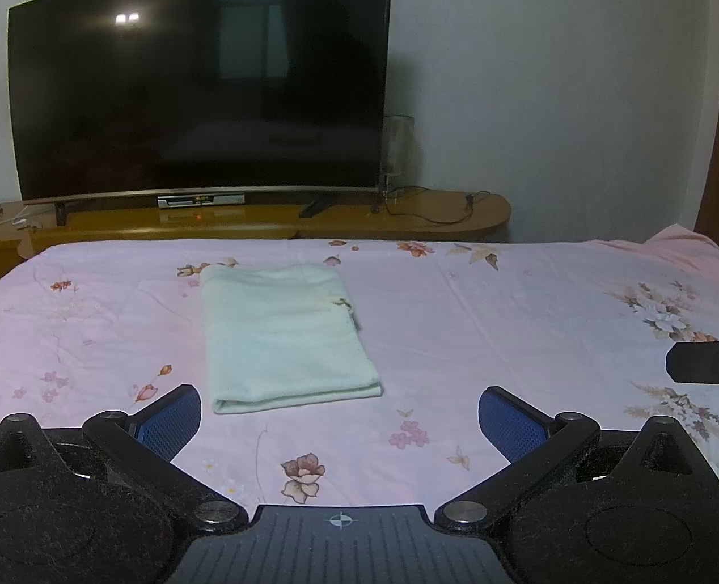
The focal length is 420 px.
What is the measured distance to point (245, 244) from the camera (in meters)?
0.773

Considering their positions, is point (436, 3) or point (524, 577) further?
point (436, 3)

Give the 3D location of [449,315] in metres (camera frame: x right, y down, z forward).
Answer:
(0.129, 0.034, 0.600)

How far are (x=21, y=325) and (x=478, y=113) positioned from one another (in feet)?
4.750

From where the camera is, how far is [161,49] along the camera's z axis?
0.951 meters

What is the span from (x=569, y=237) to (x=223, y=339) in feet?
5.219

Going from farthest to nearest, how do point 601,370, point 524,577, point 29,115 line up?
1. point 29,115
2. point 601,370
3. point 524,577

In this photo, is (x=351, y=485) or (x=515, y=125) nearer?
(x=351, y=485)

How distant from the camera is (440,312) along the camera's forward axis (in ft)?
1.991

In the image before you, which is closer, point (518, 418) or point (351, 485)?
point (518, 418)

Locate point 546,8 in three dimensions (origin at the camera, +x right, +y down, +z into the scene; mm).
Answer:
(692, -1020, 1178)

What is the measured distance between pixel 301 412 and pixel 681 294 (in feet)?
2.656

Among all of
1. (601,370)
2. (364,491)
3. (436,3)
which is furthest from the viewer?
(436,3)

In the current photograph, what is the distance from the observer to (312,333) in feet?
1.670

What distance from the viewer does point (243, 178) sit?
117.6 centimetres

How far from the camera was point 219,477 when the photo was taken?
1.086 feet

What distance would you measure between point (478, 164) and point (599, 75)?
2.132 feet

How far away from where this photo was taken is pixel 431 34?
1.221 meters

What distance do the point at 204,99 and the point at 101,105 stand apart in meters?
0.334

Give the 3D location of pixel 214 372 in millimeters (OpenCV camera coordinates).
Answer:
(-156, 87, 434)

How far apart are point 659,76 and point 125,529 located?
206.7cm

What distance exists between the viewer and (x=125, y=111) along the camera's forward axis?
1.022 metres

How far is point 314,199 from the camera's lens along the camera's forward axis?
1.258 metres
